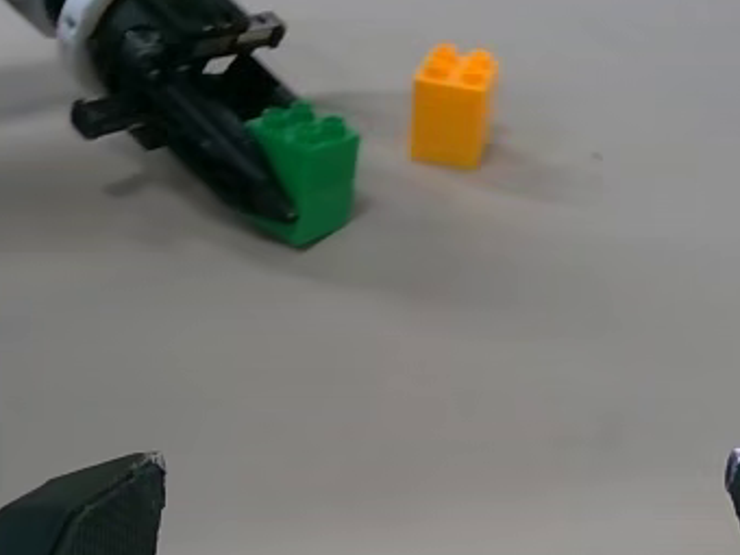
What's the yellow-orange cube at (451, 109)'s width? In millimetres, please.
Somewhere near 31 mm.
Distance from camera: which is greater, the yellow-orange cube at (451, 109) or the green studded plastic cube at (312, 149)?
The yellow-orange cube is more distant.
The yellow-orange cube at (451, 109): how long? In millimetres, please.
Best guess, 45 mm.
